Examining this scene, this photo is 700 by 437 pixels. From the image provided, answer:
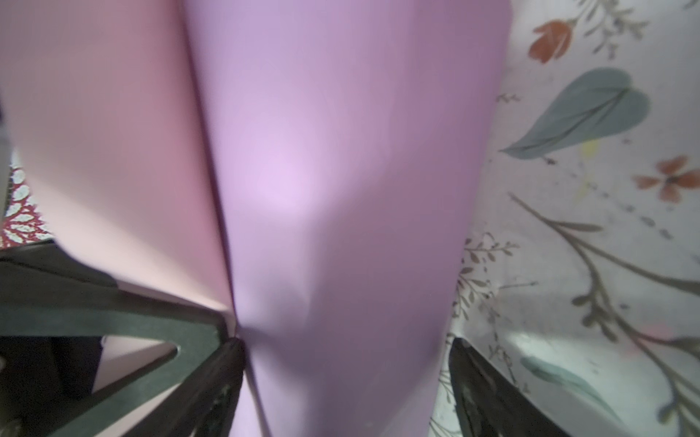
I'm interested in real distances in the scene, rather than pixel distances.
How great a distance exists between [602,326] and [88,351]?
15.5 centimetres

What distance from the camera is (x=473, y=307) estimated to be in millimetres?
101

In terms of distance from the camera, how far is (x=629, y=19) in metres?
0.067

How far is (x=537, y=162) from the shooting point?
0.272 feet

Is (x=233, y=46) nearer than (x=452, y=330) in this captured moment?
Yes

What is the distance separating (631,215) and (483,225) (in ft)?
0.126

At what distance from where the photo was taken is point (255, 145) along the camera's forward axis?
6.6cm

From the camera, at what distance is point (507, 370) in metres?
0.094

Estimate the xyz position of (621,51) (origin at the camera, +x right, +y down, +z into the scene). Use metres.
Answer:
(0.076, -0.042, 0.068)

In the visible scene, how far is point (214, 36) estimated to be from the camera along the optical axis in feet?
0.199

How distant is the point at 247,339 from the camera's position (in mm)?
96

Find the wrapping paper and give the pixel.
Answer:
[341,170]

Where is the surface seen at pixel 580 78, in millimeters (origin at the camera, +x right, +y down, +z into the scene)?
(71, -39, 74)

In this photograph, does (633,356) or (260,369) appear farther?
(260,369)

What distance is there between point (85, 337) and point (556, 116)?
0.159 m

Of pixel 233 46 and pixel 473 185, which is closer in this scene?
pixel 233 46

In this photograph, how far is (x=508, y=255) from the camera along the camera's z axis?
0.299 ft
